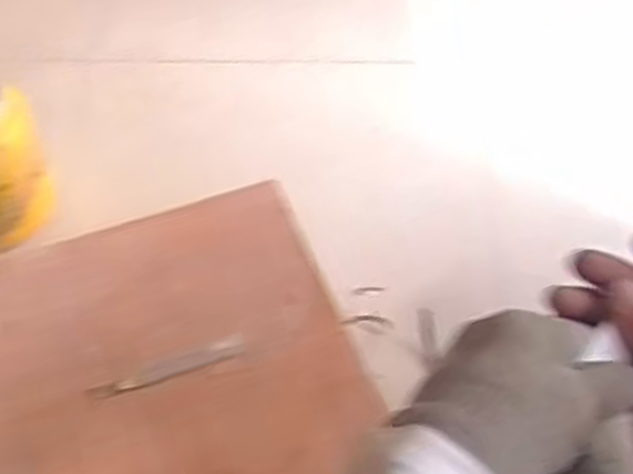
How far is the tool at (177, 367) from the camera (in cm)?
95.8
